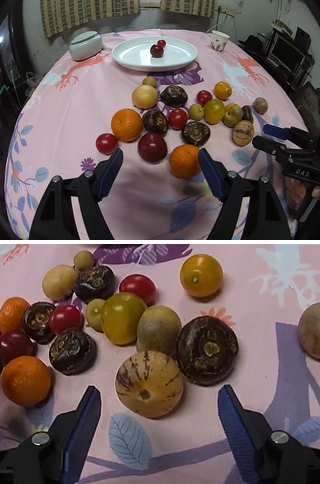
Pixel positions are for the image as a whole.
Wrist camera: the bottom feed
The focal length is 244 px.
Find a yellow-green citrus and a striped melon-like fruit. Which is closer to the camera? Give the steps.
Yellow-green citrus: pixel (123, 318), depth ≈ 18.2 cm
Striped melon-like fruit: pixel (150, 384), depth ≈ 13.7 cm
Depths: 13.7 < 18.2
Closer: striped melon-like fruit
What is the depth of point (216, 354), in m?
0.150
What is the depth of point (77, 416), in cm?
8.9
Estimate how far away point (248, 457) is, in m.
0.073
